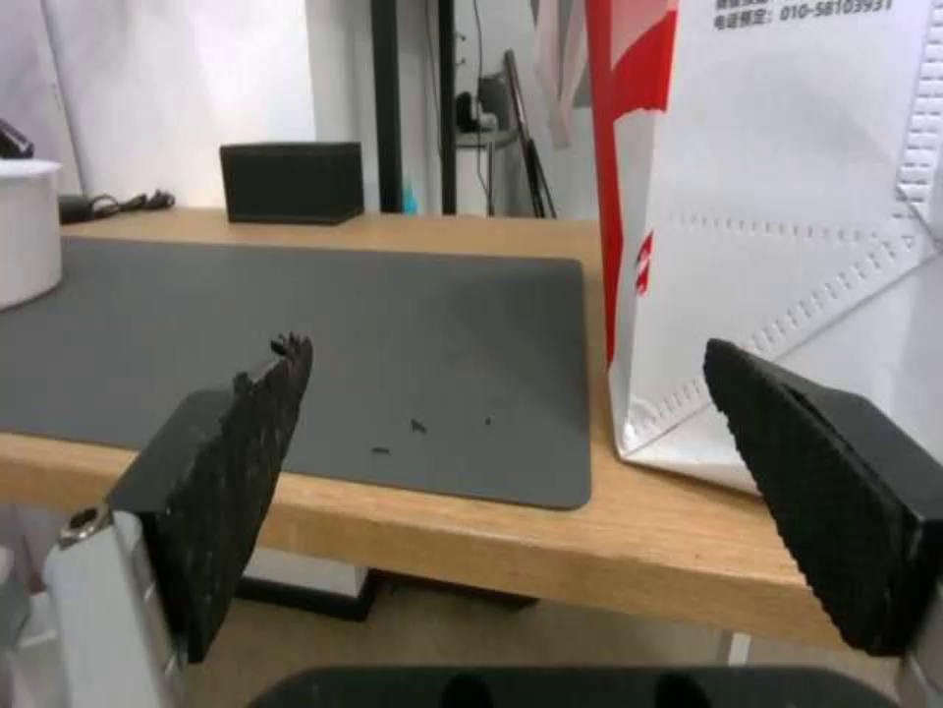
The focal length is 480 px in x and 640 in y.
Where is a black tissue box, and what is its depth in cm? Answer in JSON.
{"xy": [280, 183], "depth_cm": 78.4}
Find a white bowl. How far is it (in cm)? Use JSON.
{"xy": [30, 242], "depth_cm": 45.2}
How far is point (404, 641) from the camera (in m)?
1.123
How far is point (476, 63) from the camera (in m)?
2.558
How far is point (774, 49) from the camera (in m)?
0.188
